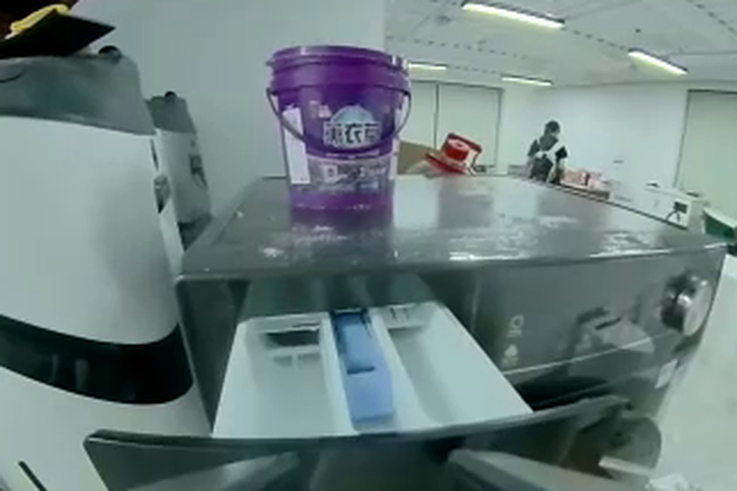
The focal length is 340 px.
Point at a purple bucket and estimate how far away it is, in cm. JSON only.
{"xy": [340, 99], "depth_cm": 34.3}
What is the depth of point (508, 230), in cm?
32.3
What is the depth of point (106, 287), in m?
0.369
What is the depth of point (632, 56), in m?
3.814
